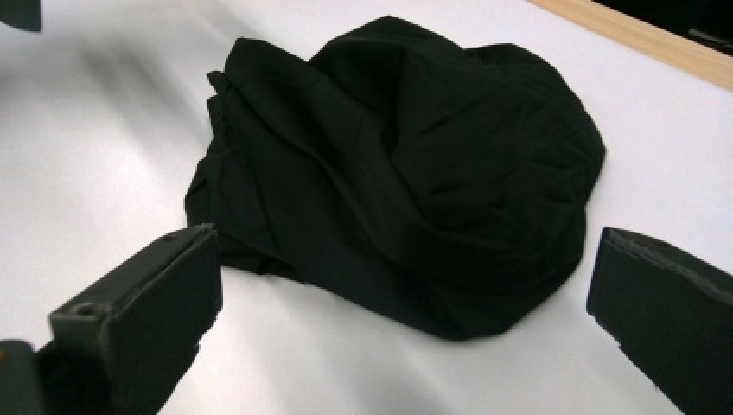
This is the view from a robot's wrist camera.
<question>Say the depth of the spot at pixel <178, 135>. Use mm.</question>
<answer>241</answer>
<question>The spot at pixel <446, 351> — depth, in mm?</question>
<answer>161</answer>
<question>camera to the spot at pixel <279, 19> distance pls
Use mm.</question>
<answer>326</answer>
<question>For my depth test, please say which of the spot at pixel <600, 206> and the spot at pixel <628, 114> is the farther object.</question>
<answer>spot at pixel <628, 114></answer>
